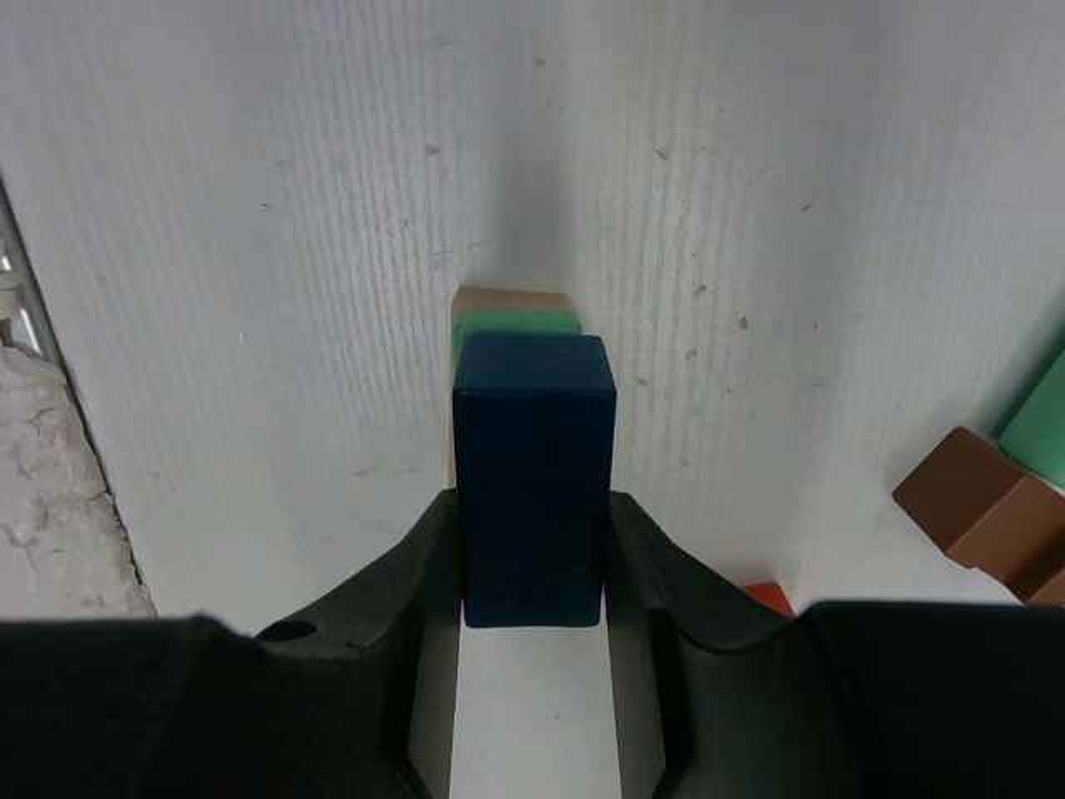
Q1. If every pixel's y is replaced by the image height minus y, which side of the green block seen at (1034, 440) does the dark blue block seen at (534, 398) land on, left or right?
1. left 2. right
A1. 1

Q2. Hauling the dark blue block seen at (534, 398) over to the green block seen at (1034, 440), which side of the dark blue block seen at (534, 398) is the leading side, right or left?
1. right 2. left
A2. 1

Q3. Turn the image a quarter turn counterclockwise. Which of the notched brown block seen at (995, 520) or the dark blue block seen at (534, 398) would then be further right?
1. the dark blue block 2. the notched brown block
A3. 2

